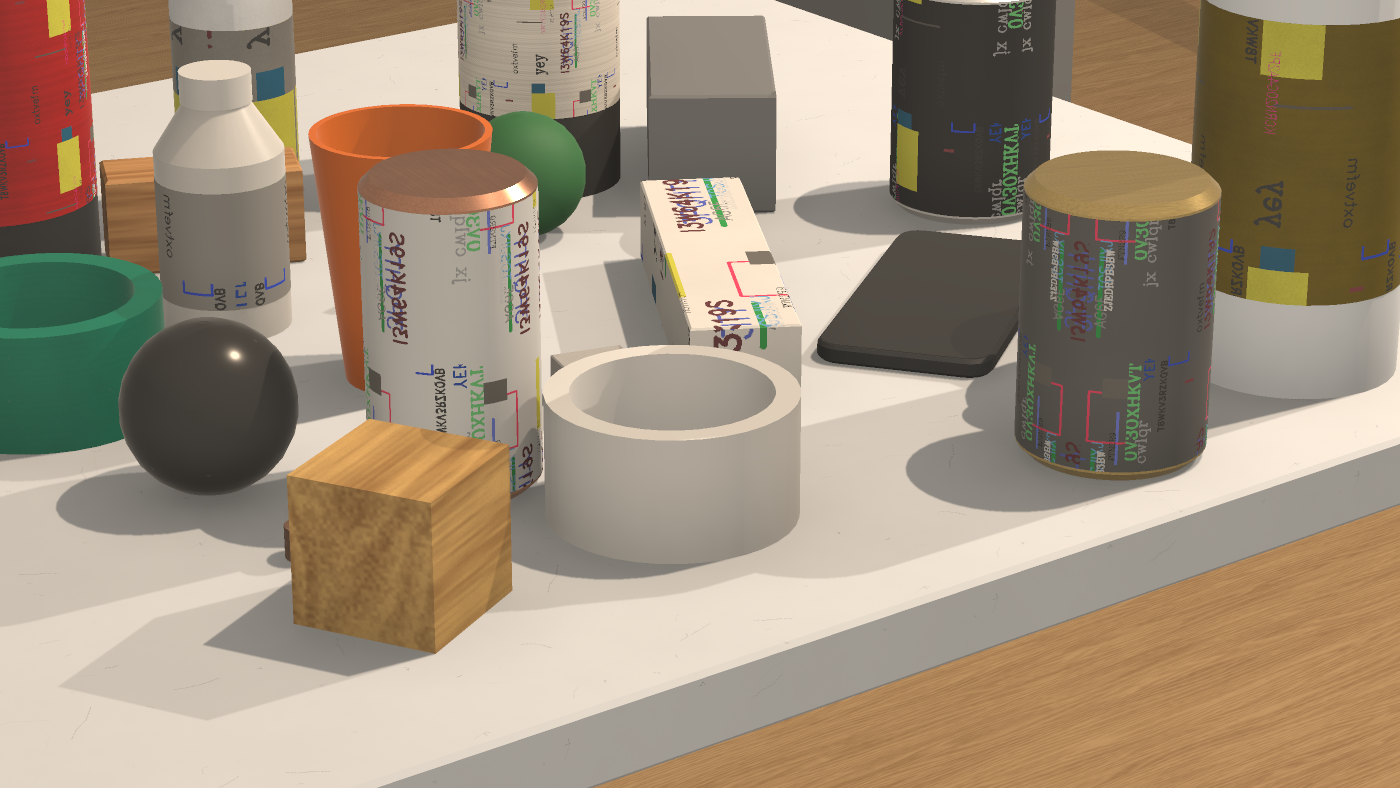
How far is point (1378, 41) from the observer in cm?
133.9

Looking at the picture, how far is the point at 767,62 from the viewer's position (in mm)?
1632

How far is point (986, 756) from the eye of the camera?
8.360 ft

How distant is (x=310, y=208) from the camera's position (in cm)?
161.0

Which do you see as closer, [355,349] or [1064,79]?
[355,349]

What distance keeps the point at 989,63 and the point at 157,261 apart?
38.1 centimetres

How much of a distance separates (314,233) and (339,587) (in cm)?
42.2

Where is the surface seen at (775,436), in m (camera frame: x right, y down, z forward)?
(0.027, 0.015, 1.244)

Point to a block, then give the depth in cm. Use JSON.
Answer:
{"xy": [712, 102], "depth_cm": 158.4}

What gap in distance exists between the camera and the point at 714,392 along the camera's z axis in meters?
1.306

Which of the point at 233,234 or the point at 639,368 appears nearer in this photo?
the point at 639,368

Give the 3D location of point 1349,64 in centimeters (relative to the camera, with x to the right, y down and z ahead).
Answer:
(25.1, -12.7, 133.9)

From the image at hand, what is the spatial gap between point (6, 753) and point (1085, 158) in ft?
1.556

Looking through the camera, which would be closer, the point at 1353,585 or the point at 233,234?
the point at 233,234

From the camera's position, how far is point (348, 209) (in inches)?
53.53

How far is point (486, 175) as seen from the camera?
1266 mm

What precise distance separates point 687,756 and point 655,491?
1336 millimetres

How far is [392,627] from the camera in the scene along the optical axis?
117.9 centimetres
